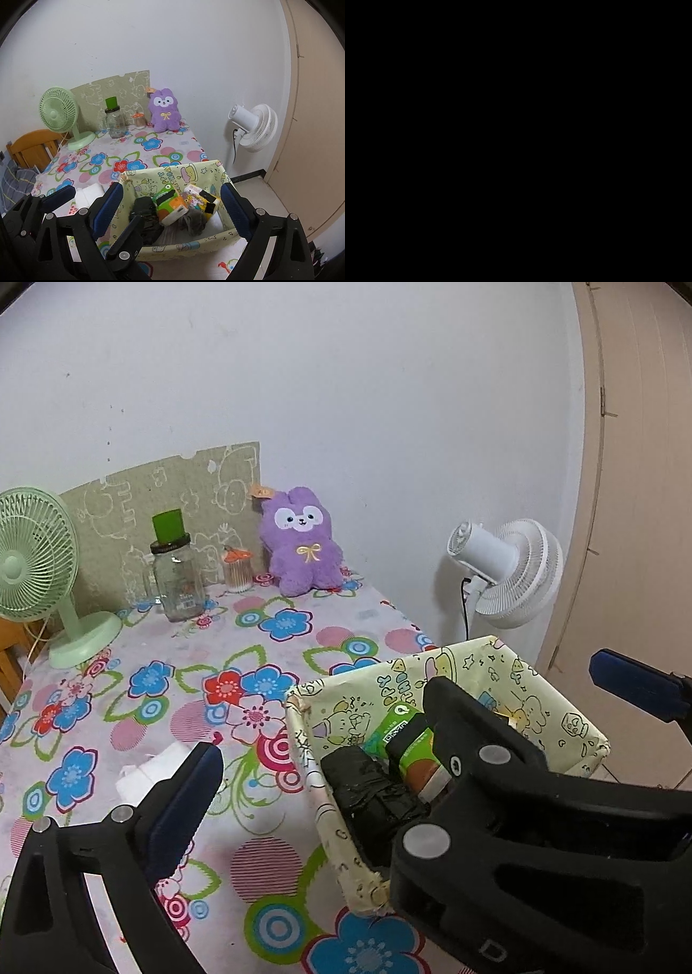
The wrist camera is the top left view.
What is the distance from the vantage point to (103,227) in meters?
0.070

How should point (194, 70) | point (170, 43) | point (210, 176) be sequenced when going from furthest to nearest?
point (194, 70) → point (170, 43) → point (210, 176)

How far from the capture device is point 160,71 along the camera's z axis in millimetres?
581

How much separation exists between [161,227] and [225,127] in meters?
0.763

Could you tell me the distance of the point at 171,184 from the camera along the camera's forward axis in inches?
9.97

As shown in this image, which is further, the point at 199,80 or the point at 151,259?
the point at 199,80

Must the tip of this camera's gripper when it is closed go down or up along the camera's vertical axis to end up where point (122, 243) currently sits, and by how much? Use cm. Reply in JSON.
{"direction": "down", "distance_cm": 2.8}

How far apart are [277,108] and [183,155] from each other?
923 millimetres

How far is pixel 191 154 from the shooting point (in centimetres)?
44.4

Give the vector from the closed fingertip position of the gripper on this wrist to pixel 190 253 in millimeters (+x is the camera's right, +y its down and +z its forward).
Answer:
(27, 116, 16)

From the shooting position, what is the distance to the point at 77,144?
0.532 metres

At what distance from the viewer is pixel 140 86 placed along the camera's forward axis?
608 mm

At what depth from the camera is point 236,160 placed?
99.1 cm

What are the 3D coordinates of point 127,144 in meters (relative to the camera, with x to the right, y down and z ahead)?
(-0.181, -0.011, 0.521)

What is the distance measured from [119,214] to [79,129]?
70.9 centimetres

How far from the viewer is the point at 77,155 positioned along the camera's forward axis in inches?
19.14

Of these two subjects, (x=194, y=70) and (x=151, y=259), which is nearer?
(x=151, y=259)

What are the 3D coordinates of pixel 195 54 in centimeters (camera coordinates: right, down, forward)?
(12.3, -47.6, 55.1)

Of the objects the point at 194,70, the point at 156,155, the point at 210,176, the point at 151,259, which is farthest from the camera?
the point at 194,70

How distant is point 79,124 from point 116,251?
799mm

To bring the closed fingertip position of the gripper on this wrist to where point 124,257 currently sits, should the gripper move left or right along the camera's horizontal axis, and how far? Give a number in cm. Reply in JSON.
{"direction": "left", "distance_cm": 3.0}

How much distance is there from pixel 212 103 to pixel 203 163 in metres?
0.562

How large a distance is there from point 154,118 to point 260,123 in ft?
1.745

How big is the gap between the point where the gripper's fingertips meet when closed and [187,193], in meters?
0.134

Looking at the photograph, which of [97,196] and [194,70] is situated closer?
[97,196]

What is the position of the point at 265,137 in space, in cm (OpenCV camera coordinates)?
(44.6, -4.7, 51.8)

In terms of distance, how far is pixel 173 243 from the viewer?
19.4 cm
